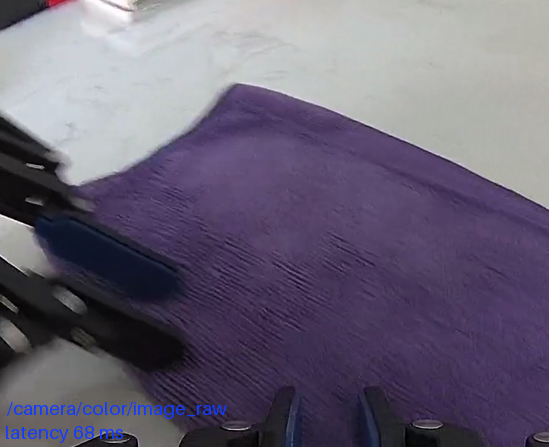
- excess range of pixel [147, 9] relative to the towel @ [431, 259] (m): 0.302
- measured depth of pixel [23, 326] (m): 0.154
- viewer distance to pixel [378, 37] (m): 0.399
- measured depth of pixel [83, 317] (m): 0.173
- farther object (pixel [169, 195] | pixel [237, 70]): pixel [237, 70]
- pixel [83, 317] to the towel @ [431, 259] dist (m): 0.134
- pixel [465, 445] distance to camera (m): 0.083
